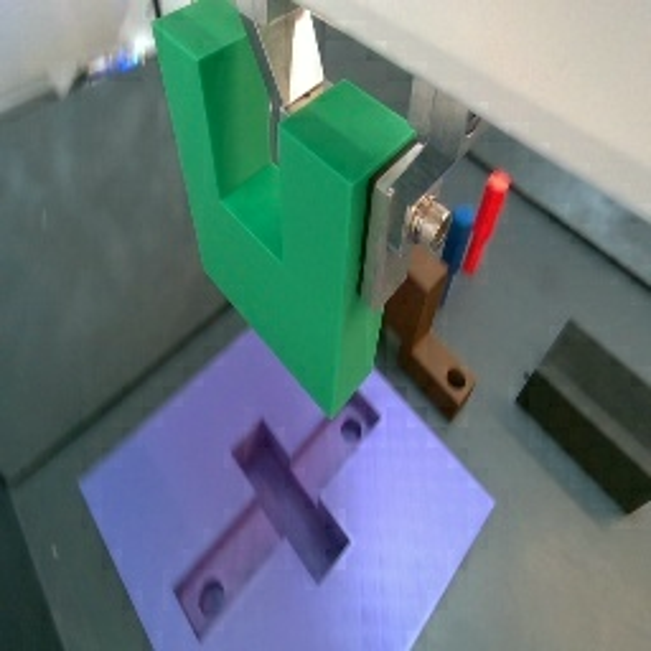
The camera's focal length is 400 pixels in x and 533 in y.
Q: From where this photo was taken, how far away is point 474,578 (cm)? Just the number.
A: 33.2
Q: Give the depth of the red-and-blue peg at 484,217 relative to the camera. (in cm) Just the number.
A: 43.8
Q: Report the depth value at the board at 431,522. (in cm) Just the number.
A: 29.9
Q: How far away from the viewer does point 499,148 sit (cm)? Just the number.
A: 57.7
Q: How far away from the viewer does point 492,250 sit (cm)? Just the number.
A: 51.5
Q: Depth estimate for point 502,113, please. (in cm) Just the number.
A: 6.7
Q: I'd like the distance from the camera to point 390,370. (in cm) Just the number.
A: 42.4
